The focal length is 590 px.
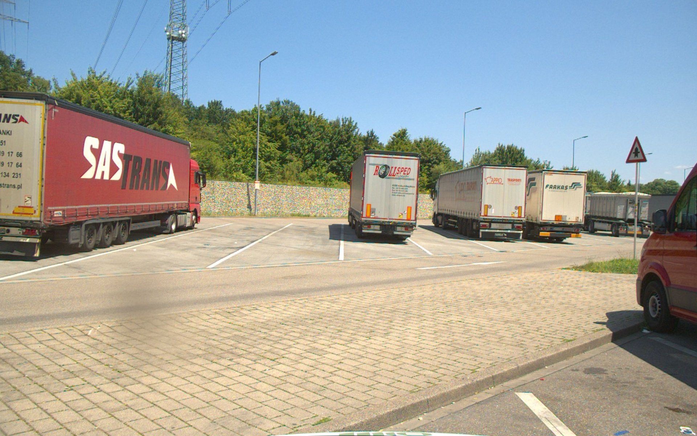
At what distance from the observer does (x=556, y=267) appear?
17.1m

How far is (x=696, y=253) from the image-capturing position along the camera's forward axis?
7.17 meters

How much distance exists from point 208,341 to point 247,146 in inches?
1805

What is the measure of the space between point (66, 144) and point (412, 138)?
60.6 m

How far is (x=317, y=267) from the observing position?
16.3 m

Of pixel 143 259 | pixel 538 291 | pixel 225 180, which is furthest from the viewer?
pixel 225 180

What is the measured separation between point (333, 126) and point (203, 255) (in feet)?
152

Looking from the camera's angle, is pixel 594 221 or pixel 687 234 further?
pixel 594 221

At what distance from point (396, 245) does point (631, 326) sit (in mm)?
18044

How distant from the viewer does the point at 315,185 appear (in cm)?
5523

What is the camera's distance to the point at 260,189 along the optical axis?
1936 inches

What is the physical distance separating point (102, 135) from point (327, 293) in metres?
10.8

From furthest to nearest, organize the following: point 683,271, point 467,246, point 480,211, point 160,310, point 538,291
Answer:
point 480,211 → point 467,246 → point 538,291 → point 160,310 → point 683,271

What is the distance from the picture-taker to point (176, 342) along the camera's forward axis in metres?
6.10

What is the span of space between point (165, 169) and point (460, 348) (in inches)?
802

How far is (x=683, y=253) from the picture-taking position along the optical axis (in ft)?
24.6

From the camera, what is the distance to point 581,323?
8040 millimetres

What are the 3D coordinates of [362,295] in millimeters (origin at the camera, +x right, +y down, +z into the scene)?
(135, 1267, 9567)

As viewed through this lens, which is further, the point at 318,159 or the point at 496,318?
the point at 318,159

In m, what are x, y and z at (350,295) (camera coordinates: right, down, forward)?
(-0.06, 1.27, 9.60)

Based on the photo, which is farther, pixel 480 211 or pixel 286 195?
pixel 286 195

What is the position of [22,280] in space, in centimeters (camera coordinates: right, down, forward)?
(-694, 131, 1228)

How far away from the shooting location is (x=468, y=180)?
35601 mm
